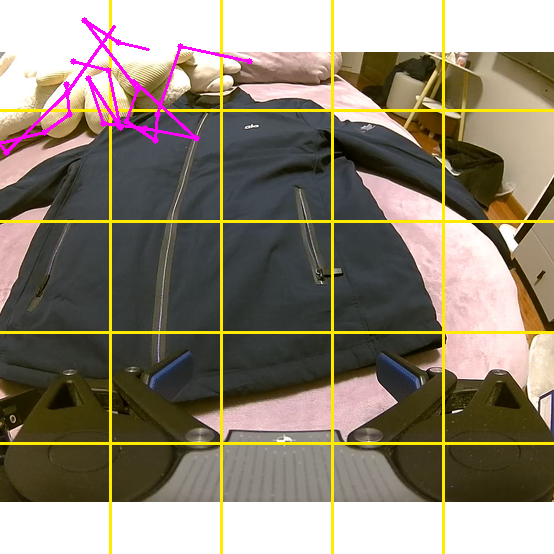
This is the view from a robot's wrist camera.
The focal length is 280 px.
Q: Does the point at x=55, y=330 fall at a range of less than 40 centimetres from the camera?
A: Yes
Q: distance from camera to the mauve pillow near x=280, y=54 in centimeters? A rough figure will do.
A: 74 centimetres
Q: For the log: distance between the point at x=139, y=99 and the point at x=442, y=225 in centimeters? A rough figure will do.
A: 76 centimetres
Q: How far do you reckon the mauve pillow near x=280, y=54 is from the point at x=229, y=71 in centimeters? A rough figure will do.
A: 18 centimetres
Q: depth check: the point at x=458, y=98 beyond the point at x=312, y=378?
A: Yes
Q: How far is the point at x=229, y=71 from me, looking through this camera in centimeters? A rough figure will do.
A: 74 centimetres
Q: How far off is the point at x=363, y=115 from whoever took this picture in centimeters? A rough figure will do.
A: 65 centimetres
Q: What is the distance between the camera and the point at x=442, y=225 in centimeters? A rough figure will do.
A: 38 centimetres
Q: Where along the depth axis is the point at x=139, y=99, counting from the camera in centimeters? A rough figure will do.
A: 58 centimetres
